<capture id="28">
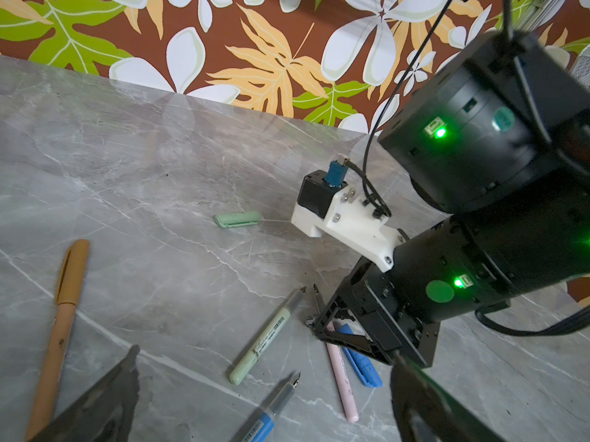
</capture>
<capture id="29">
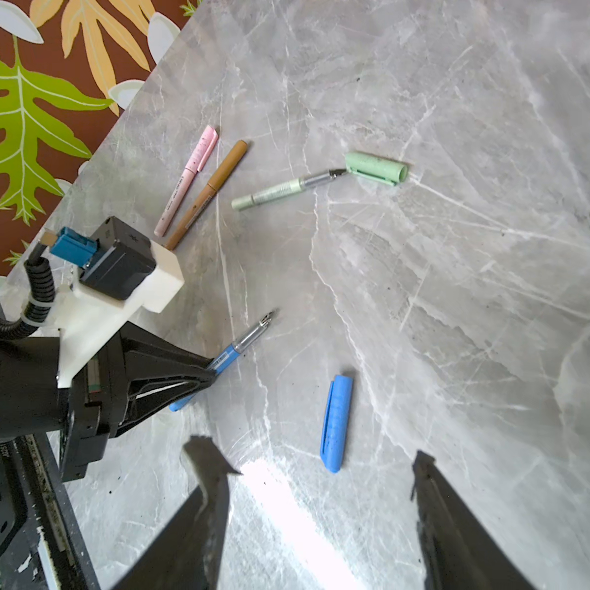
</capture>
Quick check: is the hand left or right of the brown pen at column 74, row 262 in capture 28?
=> right
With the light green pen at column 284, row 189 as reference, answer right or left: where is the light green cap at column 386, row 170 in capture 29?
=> right
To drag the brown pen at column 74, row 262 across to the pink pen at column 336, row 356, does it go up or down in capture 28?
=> down
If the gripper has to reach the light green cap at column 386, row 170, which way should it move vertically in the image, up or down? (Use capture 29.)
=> up
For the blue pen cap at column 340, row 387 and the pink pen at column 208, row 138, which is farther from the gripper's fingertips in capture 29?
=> pink pen
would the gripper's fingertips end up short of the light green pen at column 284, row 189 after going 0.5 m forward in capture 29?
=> No.
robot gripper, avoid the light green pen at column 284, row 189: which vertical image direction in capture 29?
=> down
